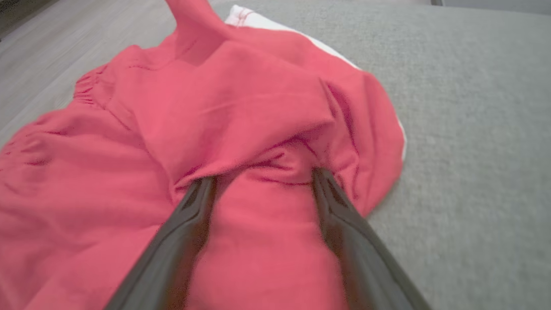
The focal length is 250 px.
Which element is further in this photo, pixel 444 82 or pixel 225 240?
pixel 444 82

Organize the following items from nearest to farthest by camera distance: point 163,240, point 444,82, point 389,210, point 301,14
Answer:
1. point 163,240
2. point 389,210
3. point 444,82
4. point 301,14

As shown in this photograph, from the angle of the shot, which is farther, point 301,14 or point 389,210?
point 301,14

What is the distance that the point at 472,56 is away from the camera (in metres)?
0.14

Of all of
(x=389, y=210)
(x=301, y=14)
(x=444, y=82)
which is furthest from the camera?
(x=301, y=14)

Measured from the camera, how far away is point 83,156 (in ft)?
0.35

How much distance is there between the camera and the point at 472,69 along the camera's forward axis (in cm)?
13.6

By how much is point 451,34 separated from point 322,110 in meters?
0.13

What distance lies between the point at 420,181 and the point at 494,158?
35 mm

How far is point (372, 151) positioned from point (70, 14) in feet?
4.80

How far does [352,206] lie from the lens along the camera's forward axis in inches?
3.28

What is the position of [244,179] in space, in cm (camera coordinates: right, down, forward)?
(-1.2, 0.9, 9.3)

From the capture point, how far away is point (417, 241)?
86mm

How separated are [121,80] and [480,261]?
0.17m

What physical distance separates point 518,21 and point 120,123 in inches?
10.30

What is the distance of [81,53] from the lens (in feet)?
2.75

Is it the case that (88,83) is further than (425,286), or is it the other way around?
(88,83)

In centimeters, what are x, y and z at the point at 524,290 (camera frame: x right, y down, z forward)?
(7.8, 4.2, 7.5)

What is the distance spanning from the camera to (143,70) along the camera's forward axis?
129 millimetres

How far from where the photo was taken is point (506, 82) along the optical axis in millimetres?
128

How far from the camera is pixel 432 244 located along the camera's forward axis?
0.09m

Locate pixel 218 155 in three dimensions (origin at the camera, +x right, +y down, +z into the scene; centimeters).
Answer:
(-2.3, 0.0, 9.7)
